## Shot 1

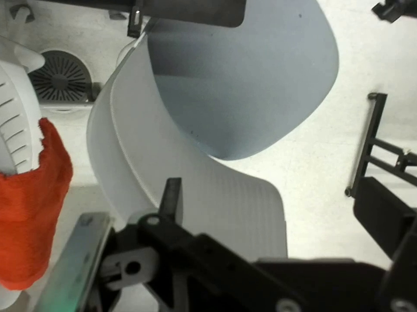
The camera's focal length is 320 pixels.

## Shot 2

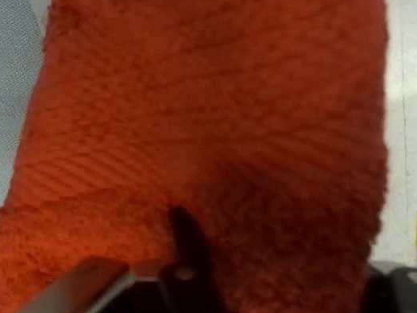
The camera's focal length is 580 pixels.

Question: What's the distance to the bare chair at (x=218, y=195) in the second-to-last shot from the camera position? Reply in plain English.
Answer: Somewhere near 58.7 centimeters.

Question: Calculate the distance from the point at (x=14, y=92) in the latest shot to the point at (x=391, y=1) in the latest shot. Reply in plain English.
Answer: My estimate is 65.0 centimeters.

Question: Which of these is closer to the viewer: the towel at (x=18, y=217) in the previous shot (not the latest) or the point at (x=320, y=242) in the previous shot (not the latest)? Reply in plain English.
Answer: The towel at (x=18, y=217) in the previous shot (not the latest) is closer to the camera.

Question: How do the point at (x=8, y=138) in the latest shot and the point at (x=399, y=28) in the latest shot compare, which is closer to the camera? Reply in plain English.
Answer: The point at (x=8, y=138) in the latest shot, by the look of it.

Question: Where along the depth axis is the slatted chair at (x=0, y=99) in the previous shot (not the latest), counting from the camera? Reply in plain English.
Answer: Its depth is about 74.2 centimeters.

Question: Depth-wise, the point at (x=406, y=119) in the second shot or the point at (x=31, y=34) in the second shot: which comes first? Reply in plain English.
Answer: Should be the point at (x=31, y=34) in the second shot.

